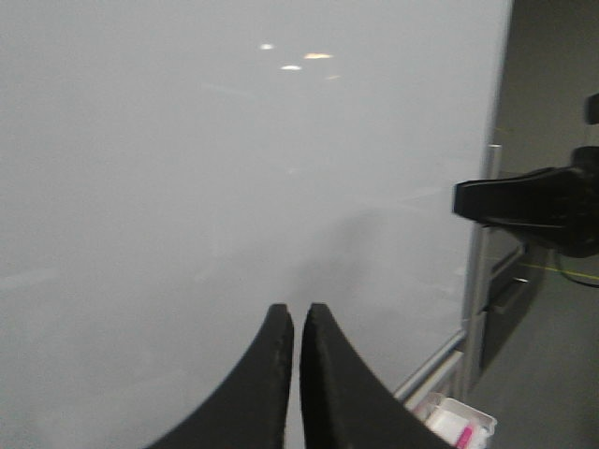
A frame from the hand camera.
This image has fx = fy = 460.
Report the depth value at the small white box at 454,425.
~0.724 m
Is it the spot at pixel 231,109 or the spot at pixel 351,300 that's closer to the camera?
the spot at pixel 231,109
Which is the more faraway one, the spot at pixel 493,60 or the spot at pixel 259,201?
the spot at pixel 493,60
Looking at this photo, what's the depth of the spot at pixel 312,420?
~0.088 m
how far the small white box at 454,425 from the spot at pixel 372,288
~0.371 m
